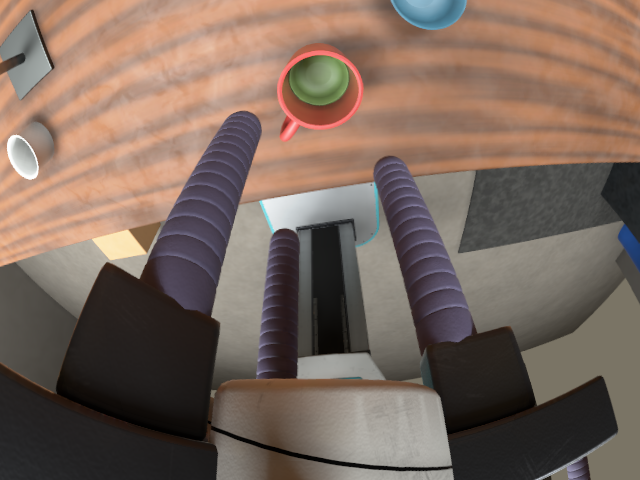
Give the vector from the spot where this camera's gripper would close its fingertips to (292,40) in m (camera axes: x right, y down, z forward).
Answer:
(-0.023, -0.187, 0.117)

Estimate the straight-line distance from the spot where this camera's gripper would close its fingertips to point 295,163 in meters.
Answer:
0.249

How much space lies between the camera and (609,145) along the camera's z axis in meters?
0.314

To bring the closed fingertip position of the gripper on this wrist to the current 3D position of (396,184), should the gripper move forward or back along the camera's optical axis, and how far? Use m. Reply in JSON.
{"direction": "back", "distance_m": 0.030}

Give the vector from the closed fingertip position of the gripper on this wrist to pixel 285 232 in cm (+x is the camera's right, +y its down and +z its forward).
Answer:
(-1.2, 2.7, 1.5)

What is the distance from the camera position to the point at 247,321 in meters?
2.473

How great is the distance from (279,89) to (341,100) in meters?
0.080

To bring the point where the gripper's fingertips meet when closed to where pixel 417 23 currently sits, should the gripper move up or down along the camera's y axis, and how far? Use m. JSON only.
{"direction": "up", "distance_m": 0.186}

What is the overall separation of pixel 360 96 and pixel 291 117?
0.215ft

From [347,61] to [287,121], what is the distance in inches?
4.38

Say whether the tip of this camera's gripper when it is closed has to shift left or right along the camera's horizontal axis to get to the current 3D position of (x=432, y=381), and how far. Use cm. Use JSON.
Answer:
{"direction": "right", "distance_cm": 3.3}

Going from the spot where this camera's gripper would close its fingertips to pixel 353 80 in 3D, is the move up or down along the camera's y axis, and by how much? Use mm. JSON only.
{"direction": "up", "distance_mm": 124}

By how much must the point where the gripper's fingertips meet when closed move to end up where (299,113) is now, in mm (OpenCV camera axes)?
(-13, -92, 117)

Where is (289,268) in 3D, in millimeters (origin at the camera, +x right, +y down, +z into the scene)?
(-15, 14, 136)

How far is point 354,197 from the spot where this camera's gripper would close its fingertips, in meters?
1.043

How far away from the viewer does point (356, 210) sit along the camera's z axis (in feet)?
3.970

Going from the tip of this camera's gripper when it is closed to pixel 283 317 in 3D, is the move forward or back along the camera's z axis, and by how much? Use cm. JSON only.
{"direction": "back", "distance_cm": 2.0}

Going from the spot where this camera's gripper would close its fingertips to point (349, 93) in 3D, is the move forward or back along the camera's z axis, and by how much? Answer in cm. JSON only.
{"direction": "forward", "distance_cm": 12.3}

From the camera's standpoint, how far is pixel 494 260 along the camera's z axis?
1932mm

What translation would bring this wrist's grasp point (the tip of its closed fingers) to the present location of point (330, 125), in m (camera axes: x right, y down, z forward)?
(0.016, -0.076, 0.111)
